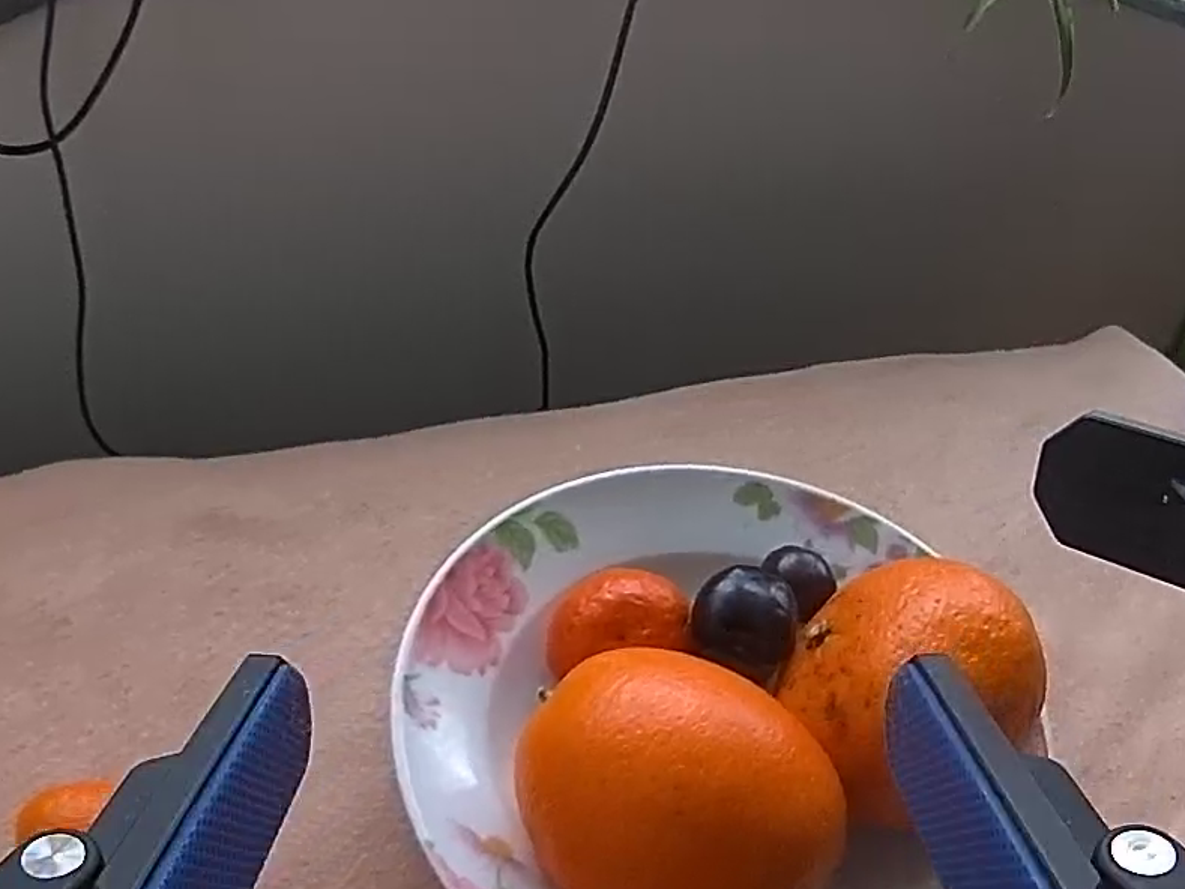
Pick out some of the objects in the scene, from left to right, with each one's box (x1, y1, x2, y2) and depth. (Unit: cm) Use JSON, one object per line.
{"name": "large orange fruit", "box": [545, 566, 691, 679], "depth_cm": 23.8}
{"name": "dark purple grape", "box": [691, 565, 799, 686], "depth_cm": 23.2}
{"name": "dark purple grape", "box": [761, 545, 838, 622], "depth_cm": 26.3}
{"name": "large orange fruit", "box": [776, 557, 1047, 830], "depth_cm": 20.7}

